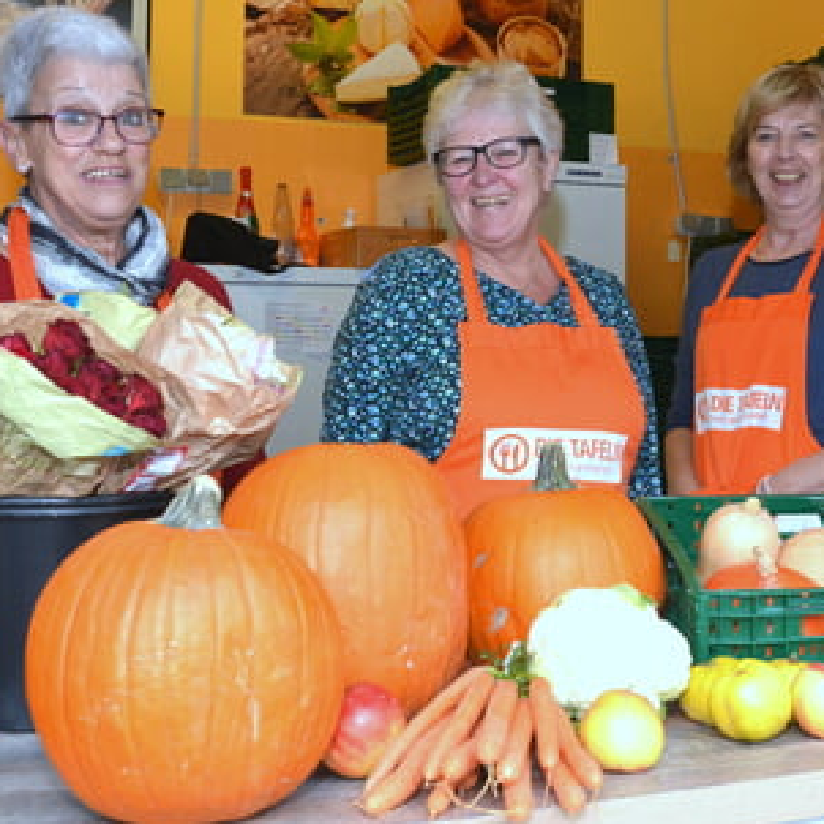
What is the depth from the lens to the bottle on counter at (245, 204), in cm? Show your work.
Edges: (245, 165), (254, 233)
Actual size across the view: about 23.5 cm
Size in pixels = sqrt((254 - 245)^2 + (233 - 165)^2) = 69 px
Focal length: about 1300 px
Distance from the camera = focal length * actual size / size in pixels = 1300 * 23.5 / 69 = 442.8 cm
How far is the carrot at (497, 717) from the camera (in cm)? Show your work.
Edges: (508, 680), (484, 765)
Actual size across the view: about 7.2 cm
Size in pixels = sqrt((508 - 484)^2 + (765 - 680)^2) = 88 px
Distance from the camera = focal length * actual size / size in pixels = 1300 * 7.2 / 88 = 106.4 cm
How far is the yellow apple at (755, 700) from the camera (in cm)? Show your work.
Edges: (750, 658), (750, 742)
Actual size across the view: about 7.6 cm
Size in pixels = 742 - 658 = 84 px
Distance from the camera = focal length * actual size / size in pixels = 1300 * 7.6 / 84 = 117.6 cm
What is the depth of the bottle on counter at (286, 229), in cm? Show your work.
Edges: (279, 181), (290, 266)
Actual size across the view: about 30.2 cm
Size in pixels = sqrt((290 - 279)^2 + (266 - 181)^2) = 86 px
Distance from the camera = focal length * actual size / size in pixels = 1300 * 30.2 / 86 = 456.5 cm
